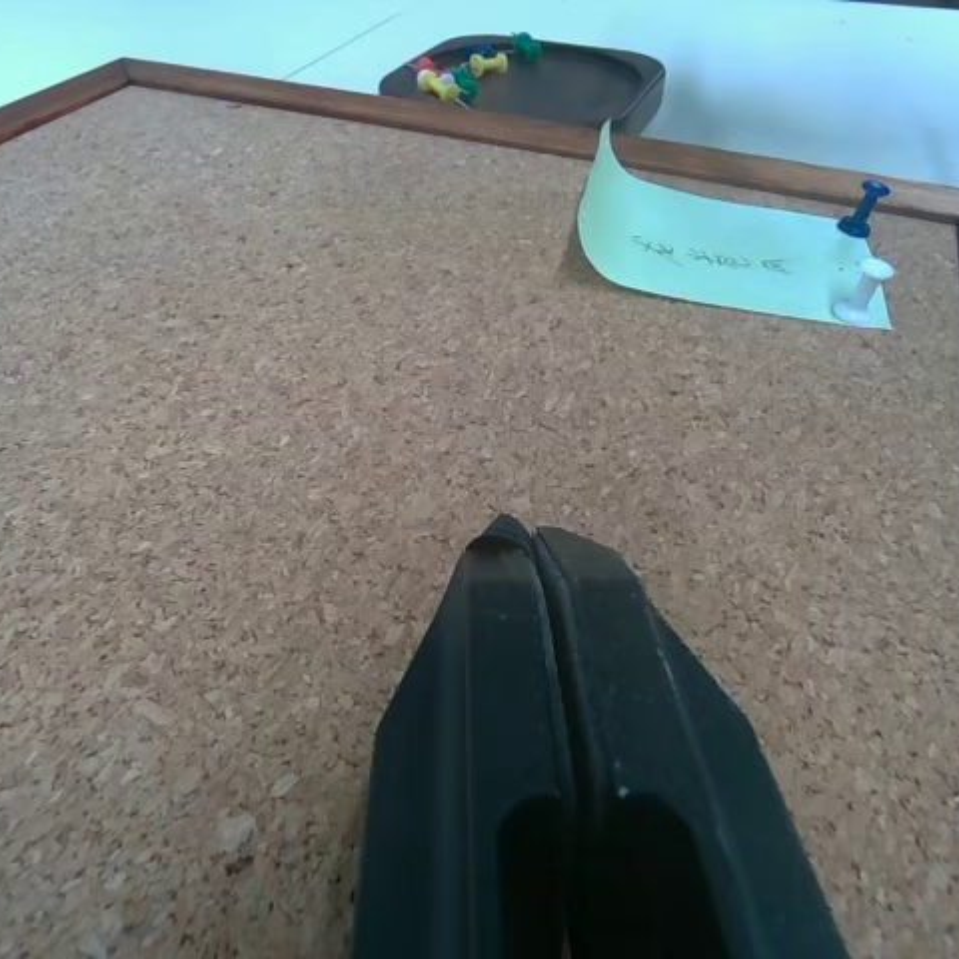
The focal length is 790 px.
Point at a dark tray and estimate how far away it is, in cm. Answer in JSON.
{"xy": [578, 84], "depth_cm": 27.6}
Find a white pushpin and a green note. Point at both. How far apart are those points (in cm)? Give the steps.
White pushpin: at (876, 270), depth ≈ 15.5 cm
Green note: at (662, 240), depth ≈ 18.5 cm
Gap across the image ≈ 3.8 cm
Depth gap = 18.5 − 15.5 = 3.0 cm
Total distance = √(gap across the image² + depth gap²) = √(3.8² + 3.0²) = 4.8 cm
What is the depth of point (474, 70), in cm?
28.1
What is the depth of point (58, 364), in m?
0.148
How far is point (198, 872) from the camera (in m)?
0.083
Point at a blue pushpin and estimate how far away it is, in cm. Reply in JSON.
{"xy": [854, 224], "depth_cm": 18.9}
